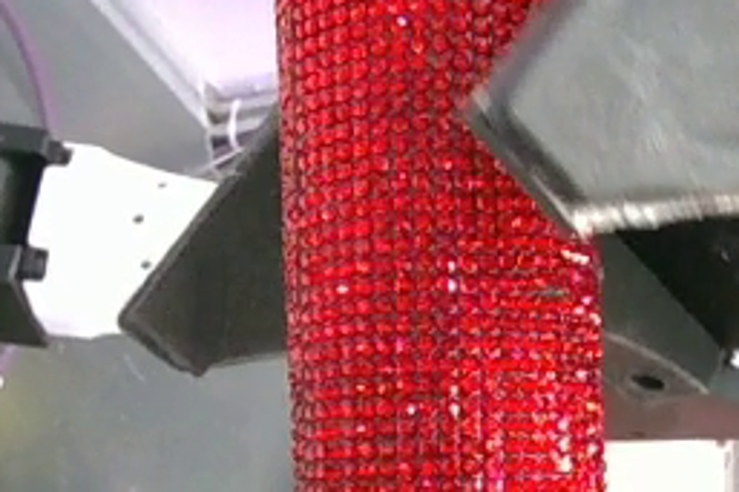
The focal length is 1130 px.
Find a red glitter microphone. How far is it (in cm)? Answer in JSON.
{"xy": [444, 312], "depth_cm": 12.2}
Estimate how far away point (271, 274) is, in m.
0.171
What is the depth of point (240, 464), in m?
0.814
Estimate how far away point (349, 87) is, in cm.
12.4
